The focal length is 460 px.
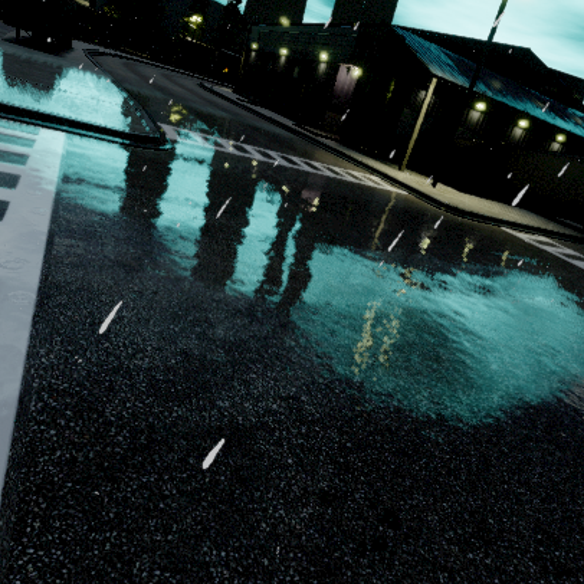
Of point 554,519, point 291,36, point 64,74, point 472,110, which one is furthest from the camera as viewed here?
point 291,36

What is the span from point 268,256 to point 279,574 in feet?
17.5

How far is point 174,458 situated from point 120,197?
6048 millimetres

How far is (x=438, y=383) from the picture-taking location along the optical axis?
5441 mm

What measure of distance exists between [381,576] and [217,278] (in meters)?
4.22

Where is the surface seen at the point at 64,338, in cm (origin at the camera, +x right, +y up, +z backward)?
(-202, -39, -437)

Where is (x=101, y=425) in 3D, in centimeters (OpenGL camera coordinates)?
(-137, -95, -358)

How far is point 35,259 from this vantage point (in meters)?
5.52

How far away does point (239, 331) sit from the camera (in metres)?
5.29

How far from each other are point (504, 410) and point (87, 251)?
547 cm

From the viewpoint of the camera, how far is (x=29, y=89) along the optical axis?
1425 cm

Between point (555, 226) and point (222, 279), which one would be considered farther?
point (555, 226)

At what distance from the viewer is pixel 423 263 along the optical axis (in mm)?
10045

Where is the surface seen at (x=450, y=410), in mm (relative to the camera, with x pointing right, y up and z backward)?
(1743, -1268, -4982)

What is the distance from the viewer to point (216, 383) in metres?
4.36

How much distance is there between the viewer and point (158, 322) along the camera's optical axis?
5.02m

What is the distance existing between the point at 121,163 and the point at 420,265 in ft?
23.2

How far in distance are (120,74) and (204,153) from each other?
23.7 meters

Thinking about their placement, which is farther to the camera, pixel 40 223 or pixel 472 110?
pixel 472 110

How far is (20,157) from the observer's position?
29.0ft

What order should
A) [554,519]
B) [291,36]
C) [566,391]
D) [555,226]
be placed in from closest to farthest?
[554,519], [566,391], [555,226], [291,36]

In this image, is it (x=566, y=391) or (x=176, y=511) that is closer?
(x=176, y=511)

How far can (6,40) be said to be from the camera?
89.4ft
